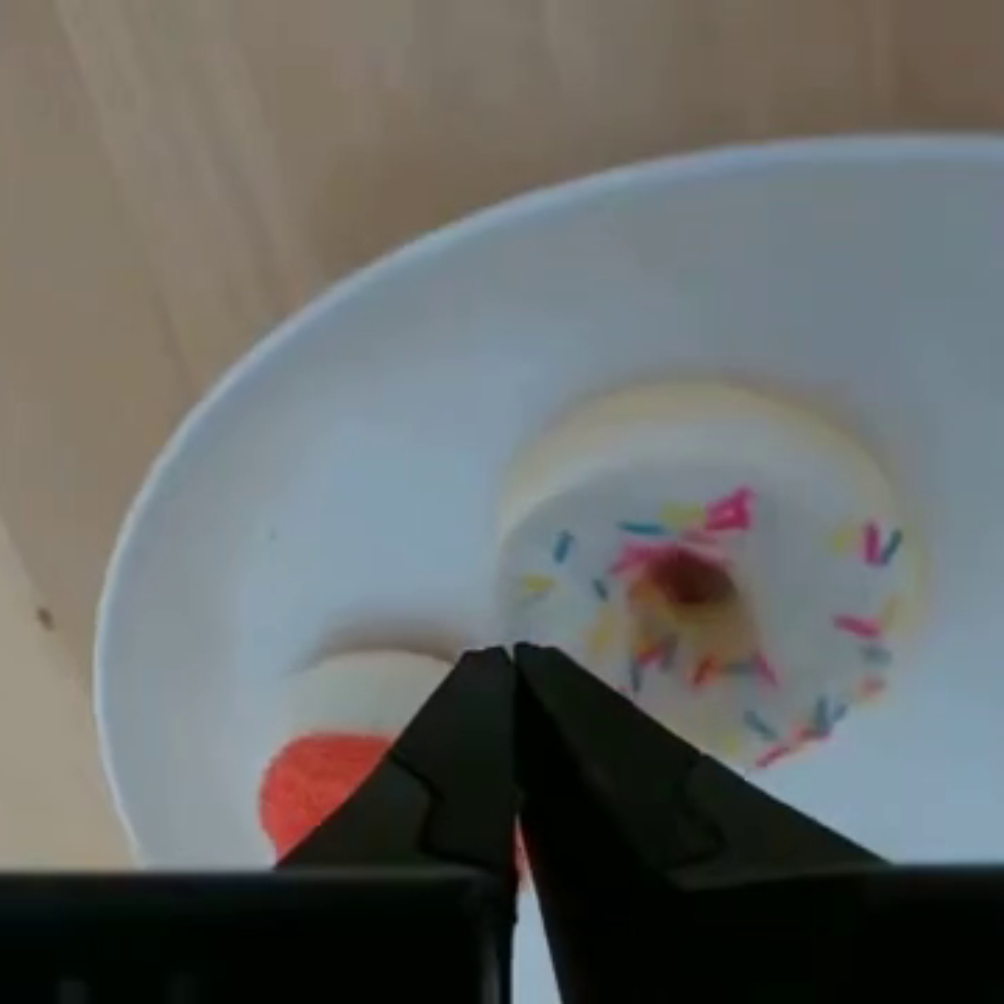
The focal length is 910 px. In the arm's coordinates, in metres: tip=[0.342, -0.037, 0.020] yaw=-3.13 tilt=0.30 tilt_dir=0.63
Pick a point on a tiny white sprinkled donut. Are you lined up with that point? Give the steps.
Tiny white sprinkled donut: pixel (718, 570)
Going straight down, the gripper lands at: (523, 581)
Error right in the picture: about 0.025 m
Error up in the picture: about 0.005 m
Picture right, in the arm's axes = (cos(yaw), sin(yaw)) = (cos(-3.13), sin(-3.13)) = (-1.000, -0.012)
Picture up, in the arm's axes = (-sin(yaw), cos(yaw)) = (0.012, -1.000)
Move = error right * picture right + error up * picture up = 0.025 * (-1.000, -0.012) + 0.005 * (0.012, -1.000) = (-0.025, -0.005) m
New position = tip + move = (0.342, -0.037) + (-0.025, -0.005) = (0.317, -0.042) m
Length of the move = sqrt((-0.025)^2 + (-0.005)^2) = 0.025 m
Lined up (within 0.02 m)? 0.025 >= 0.02, so no
